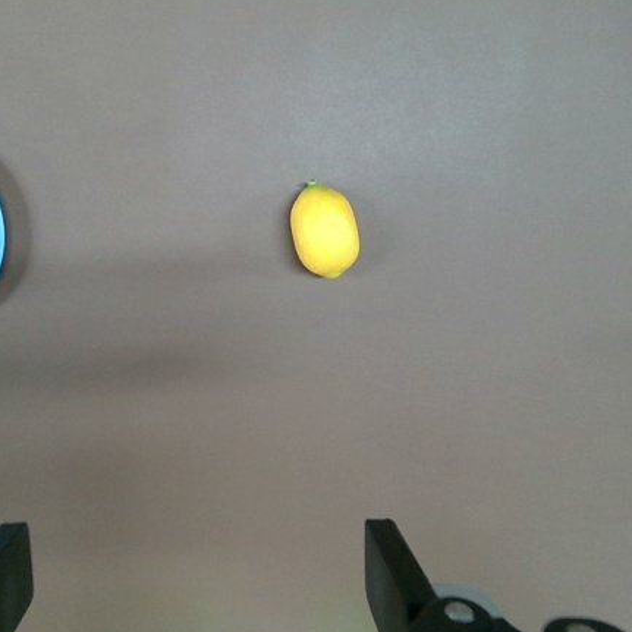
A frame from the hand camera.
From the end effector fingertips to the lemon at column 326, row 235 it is 0.384 meters.
